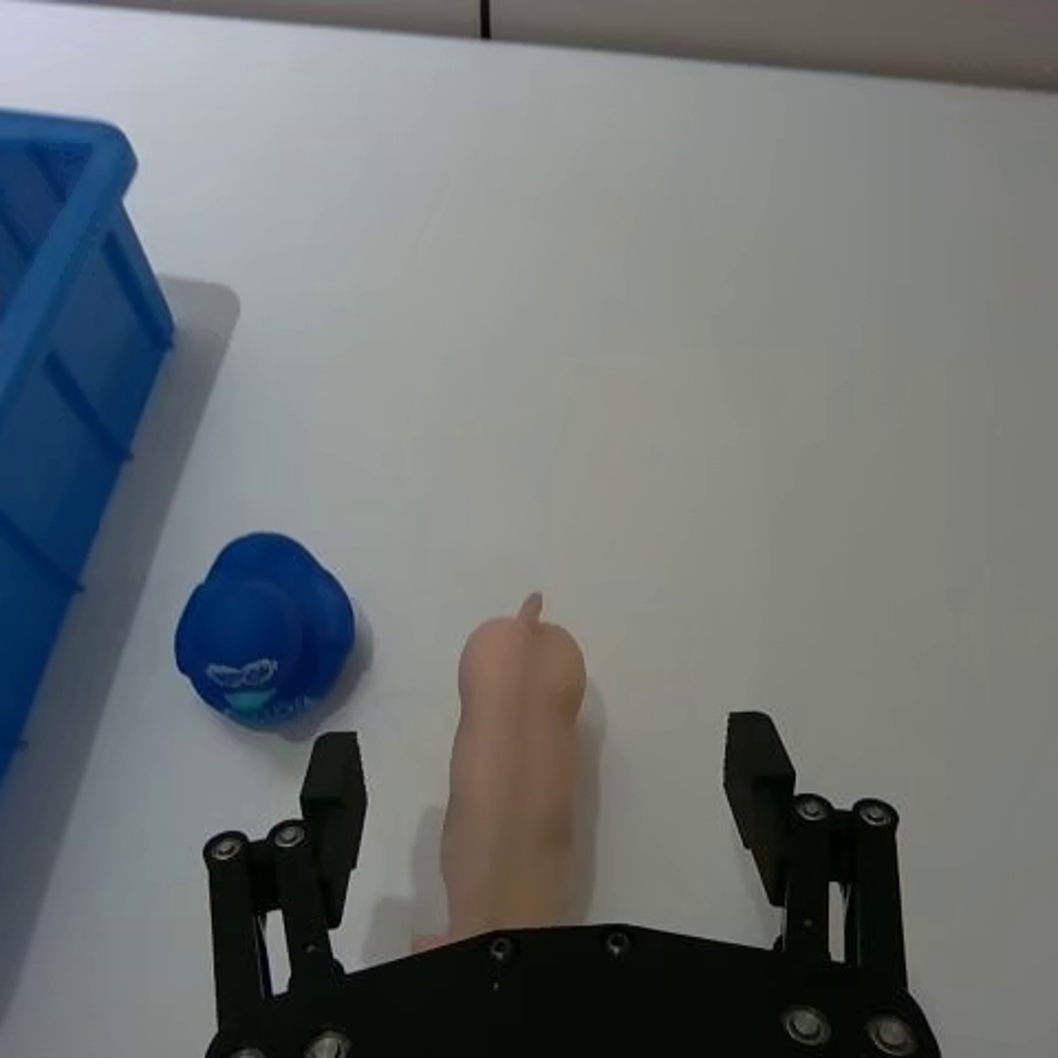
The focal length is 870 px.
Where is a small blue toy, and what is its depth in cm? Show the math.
Pixel: (265, 638)
Edges: (217, 709), (316, 560)
Size in the image = √((316 - 217)² + (709 - 560)²) = 179 px
Real size ≈ 4.6 cm
Depth = focal length × real size / size in the image = 870 × 4.6 / 179 = 22.4 cm
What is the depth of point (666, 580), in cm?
25.3
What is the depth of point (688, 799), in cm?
22.2
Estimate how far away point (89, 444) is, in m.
0.253
